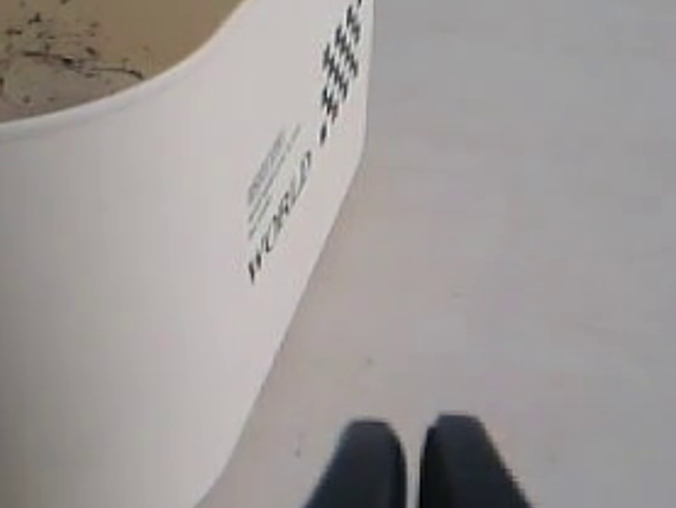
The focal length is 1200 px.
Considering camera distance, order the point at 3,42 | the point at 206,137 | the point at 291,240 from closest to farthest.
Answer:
the point at 206,137, the point at 291,240, the point at 3,42

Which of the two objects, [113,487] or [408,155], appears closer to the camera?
[113,487]

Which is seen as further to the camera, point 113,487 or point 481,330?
point 481,330

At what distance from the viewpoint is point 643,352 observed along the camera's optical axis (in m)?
0.37

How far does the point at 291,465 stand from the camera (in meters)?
0.34

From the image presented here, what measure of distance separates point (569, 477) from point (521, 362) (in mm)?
45

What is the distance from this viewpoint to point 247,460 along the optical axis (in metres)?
0.34

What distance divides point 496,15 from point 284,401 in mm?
250

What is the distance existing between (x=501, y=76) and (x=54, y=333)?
29.2 centimetres

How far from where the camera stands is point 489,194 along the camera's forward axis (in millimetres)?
432

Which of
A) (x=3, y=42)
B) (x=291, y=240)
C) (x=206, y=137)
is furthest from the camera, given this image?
(x=3, y=42)

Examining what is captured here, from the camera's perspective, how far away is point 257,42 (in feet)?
0.85

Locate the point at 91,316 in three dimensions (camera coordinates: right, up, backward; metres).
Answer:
(-0.049, -0.012, -0.248)

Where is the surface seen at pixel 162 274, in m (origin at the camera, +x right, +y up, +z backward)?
(-0.036, -0.004, -0.254)

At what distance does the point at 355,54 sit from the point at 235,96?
128mm

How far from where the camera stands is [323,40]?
0.32 meters

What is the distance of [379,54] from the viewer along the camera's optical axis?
512 mm

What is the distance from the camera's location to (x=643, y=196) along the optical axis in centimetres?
42.8

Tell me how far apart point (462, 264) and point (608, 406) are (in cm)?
7.5

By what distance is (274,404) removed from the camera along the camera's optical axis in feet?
1.17

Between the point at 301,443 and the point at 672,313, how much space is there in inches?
5.02

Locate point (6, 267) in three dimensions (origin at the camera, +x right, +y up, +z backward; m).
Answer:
(-0.061, -0.002, -0.229)
